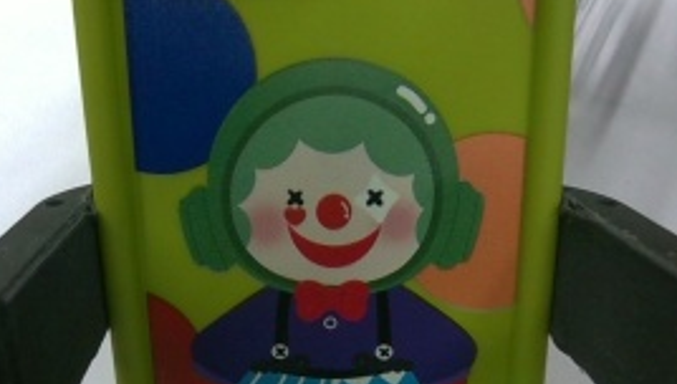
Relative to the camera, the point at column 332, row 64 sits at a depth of 7.6 cm.
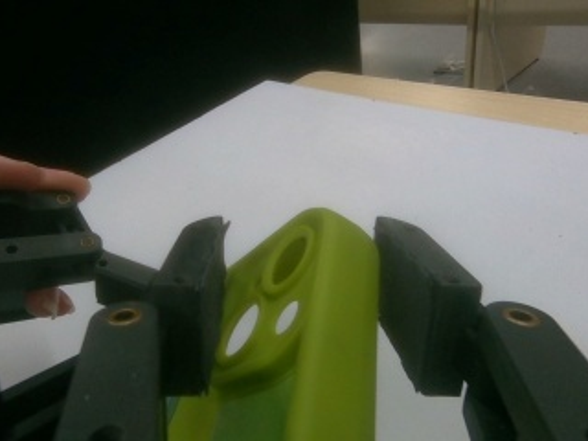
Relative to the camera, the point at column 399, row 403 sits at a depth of 19.8 cm.
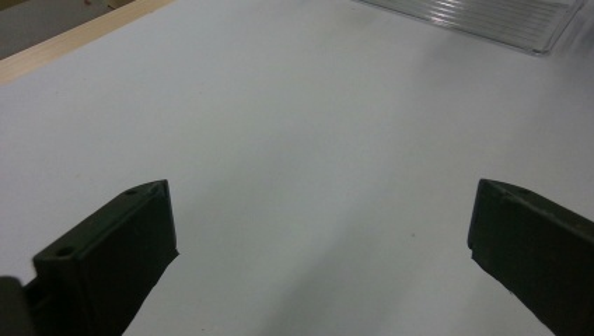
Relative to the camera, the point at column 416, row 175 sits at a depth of 19.4 cm.
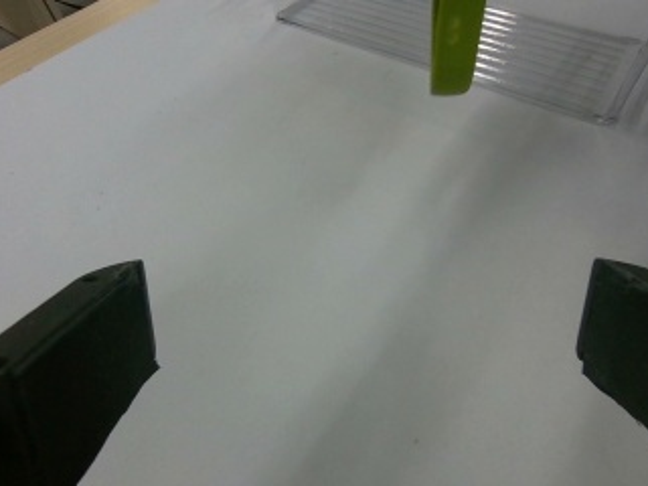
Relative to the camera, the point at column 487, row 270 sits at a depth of 20.1 cm.
